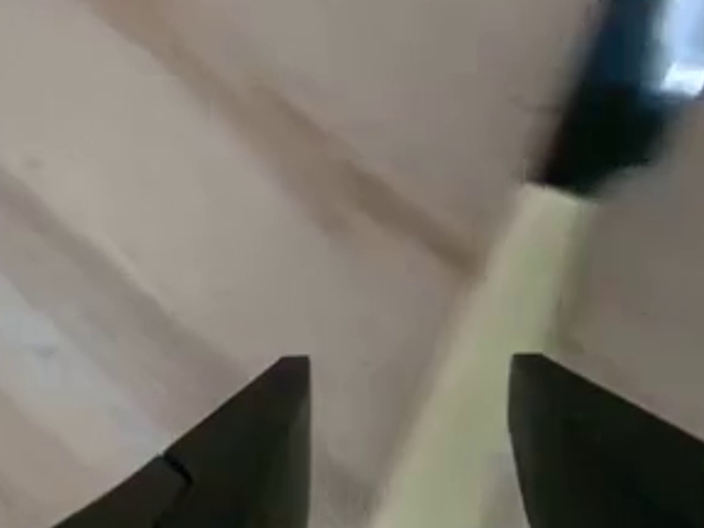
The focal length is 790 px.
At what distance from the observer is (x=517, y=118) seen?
12.5cm

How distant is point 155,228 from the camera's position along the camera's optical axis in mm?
155

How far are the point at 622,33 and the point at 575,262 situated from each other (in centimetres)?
3.6

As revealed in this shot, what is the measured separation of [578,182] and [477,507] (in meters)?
0.06

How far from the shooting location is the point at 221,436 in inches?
3.08

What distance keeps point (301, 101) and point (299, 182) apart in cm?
1.4

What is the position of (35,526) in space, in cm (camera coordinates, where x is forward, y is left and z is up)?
(19.5, 7.9, -6.5)

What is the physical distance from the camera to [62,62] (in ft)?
0.50

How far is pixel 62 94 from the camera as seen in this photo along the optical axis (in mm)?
154

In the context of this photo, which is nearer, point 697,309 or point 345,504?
point 697,309

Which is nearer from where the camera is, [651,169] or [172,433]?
[651,169]

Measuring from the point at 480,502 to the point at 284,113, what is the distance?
0.08m

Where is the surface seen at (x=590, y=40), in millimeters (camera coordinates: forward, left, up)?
(117, -35, 33)

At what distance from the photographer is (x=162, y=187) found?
0.15m

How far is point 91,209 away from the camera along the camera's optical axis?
0.16 metres

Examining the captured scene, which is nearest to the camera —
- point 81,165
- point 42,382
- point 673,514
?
point 673,514

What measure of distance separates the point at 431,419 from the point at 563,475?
0.179 feet

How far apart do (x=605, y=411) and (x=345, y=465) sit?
7.9 cm

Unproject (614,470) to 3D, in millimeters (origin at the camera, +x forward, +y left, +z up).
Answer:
(75, -24, -19)

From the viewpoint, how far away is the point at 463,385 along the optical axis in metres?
0.14

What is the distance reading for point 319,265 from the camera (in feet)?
0.47

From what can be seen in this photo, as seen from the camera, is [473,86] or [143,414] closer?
[473,86]

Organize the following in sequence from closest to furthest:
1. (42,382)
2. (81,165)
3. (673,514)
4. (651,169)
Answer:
(673,514) → (651,169) → (81,165) → (42,382)
